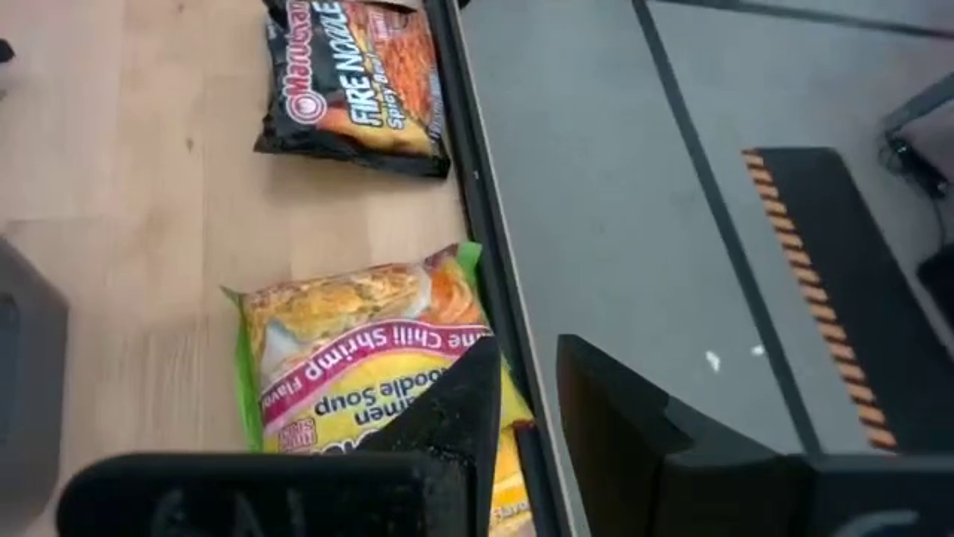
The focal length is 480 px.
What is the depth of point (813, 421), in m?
1.365
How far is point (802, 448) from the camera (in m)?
1.325
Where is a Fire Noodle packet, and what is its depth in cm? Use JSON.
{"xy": [355, 103], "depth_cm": 29.9}
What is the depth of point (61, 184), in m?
0.268
